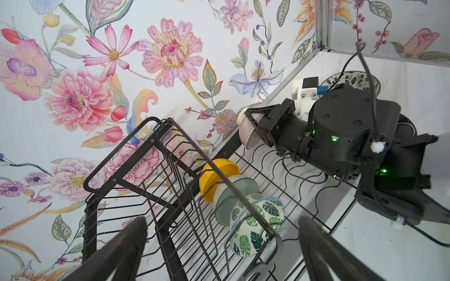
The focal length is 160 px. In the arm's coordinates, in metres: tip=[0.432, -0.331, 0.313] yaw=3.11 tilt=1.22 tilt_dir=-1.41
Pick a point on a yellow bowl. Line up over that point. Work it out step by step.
Yellow bowl: at (210, 178)
Spot straight below the gripper: (291, 262)
Offset right in the image: about -0.122 m
Offset up in the image: about 0.141 m
Image right, in the arm's axes = (cos(yaw), sin(yaw)) = (cos(3.11), sin(3.11)) = (-1.000, 0.032)
Image up, in the arm's axes = (-sin(yaw), cos(yaw)) = (-0.032, -1.000)
Move = offset right * image right + offset up * image up = -0.122 * (-1.000, 0.032) + 0.141 * (-0.032, -1.000) = (0.117, -0.145) m
New position = tip + move = (0.432, -0.331) + (0.117, -0.145) = (0.549, -0.476) m
Length of the move = sqrt(0.117^2 + (-0.145)^2) = 0.186 m
Lined up already (within 0.02 m)? 0.186 >= 0.02, so no
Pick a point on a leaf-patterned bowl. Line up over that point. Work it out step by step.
Leaf-patterned bowl: at (249, 237)
Spot straight below the gripper: (291, 262)
Offset right in the image: about -0.044 m
Offset up in the image: about 0.027 m
Image right, in the arm's axes = (cos(yaw), sin(yaw)) = (cos(3.11), sin(3.11)) = (-1.000, 0.032)
Image up, in the arm's axes = (-sin(yaw), cos(yaw)) = (-0.032, -1.000)
Move = offset right * image right + offset up * image up = -0.044 * (-1.000, 0.032) + 0.027 * (-0.032, -1.000) = (0.043, -0.028) m
New position = tip + move = (0.432, -0.331) + (0.043, -0.028) = (0.475, -0.359) m
Length of the move = sqrt(0.043^2 + (-0.028)^2) = 0.051 m
Lined up already (within 0.02 m)? 0.051 >= 0.02, so no
